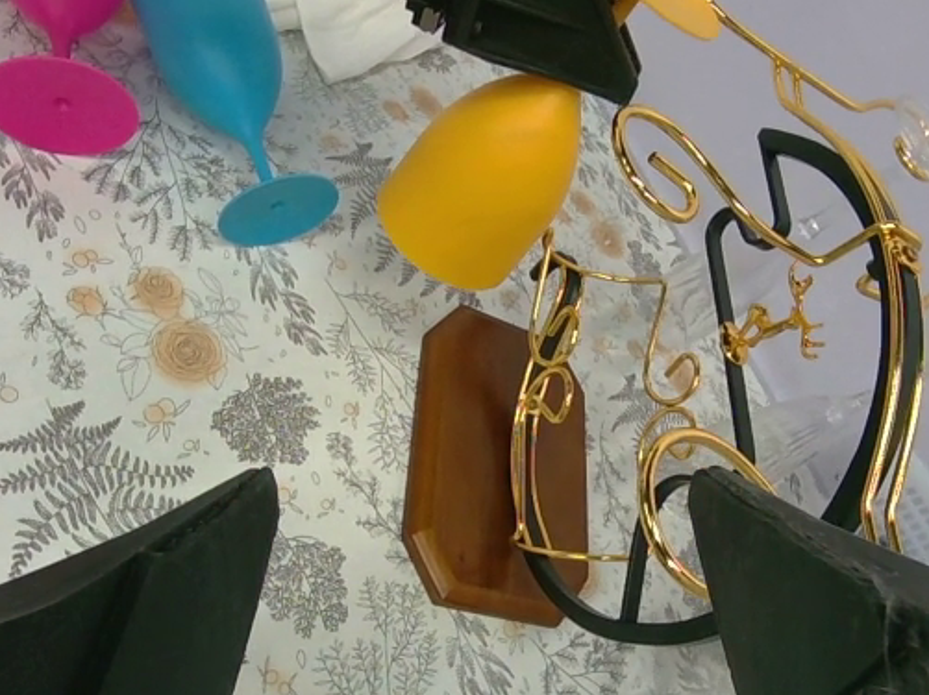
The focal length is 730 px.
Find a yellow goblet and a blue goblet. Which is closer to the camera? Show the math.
Yellow goblet: pixel (474, 193), depth ≈ 34.1 cm
Blue goblet: pixel (198, 2), depth ≈ 42.7 cm
Compare the depths: 34.1 < 42.7
Closer to the camera: yellow goblet
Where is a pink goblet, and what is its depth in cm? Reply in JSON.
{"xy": [56, 104], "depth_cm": 38.2}
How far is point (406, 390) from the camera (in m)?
0.481
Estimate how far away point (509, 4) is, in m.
0.289
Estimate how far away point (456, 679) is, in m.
0.418
